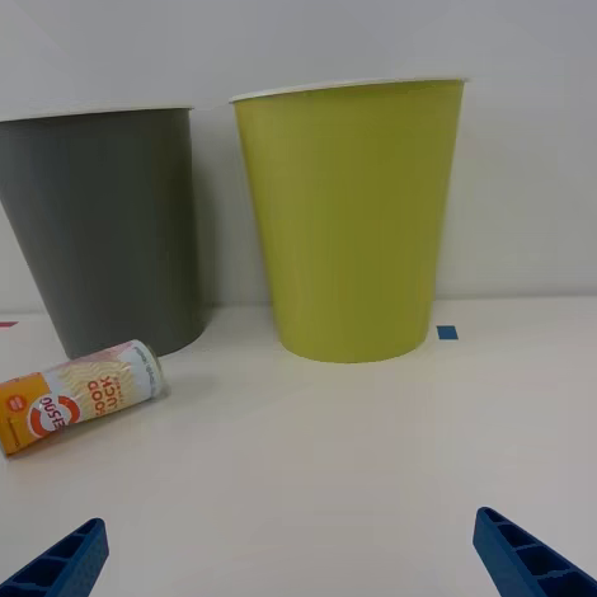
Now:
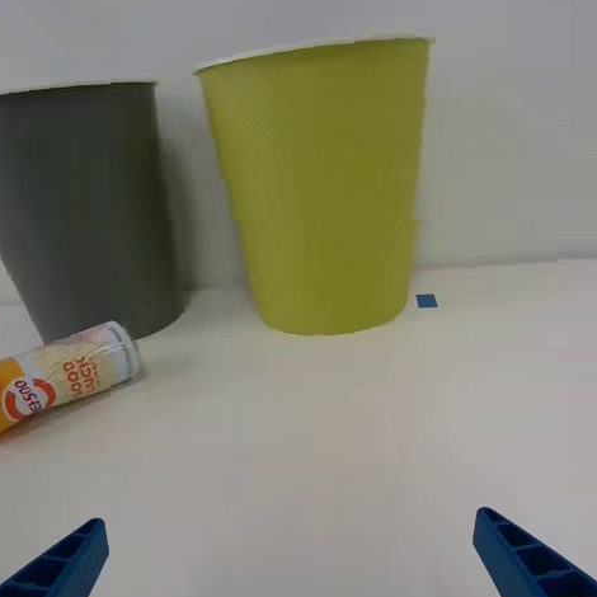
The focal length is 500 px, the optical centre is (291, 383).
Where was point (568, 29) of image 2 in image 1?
out of view
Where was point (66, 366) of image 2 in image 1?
[91, 385]
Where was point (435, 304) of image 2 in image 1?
[455, 336]
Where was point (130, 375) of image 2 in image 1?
[152, 394]
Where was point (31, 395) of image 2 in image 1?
[55, 412]
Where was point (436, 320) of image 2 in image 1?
[456, 351]
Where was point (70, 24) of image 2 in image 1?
[112, 51]
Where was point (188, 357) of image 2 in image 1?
[209, 378]
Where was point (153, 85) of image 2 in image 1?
[188, 110]
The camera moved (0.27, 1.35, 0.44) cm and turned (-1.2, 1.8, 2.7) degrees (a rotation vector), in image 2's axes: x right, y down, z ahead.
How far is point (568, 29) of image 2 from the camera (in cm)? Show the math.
Same point in image 1: out of view, so can't triangulate
Depth ~ 47.0 cm
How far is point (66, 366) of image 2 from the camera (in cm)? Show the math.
Same point in image 1: (91, 385)
Lens distortion: small
Corrected for the turn = (91, 385) rotated by (1.2, -1.8, -2.7) degrees = (73, 384)
Parallax in y = 384 - 366 = 18 px
Pixels from centre = 384 - 383 = 1 px
Depth = (focal length * move down - pixels from centre * move ahead) / parallax = (500 * 1.35 - 1 * 0.44) / 18 = (675 - 0.44) / 18 = 674.56 / 18 = 37.5 cm
